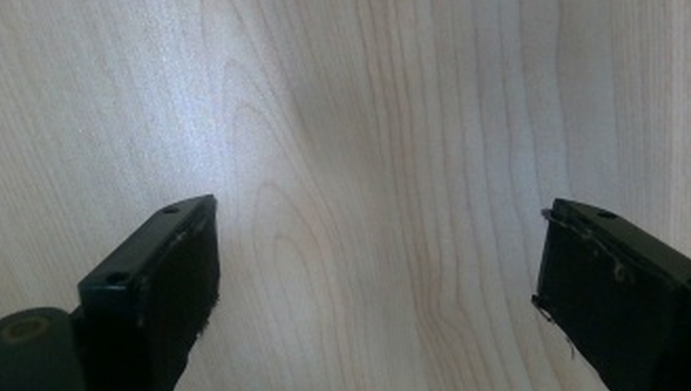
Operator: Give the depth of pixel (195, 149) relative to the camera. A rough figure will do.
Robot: 7 in
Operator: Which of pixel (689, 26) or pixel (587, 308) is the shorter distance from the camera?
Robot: Pixel (587, 308)
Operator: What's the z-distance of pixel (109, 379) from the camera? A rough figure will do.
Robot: 3 in
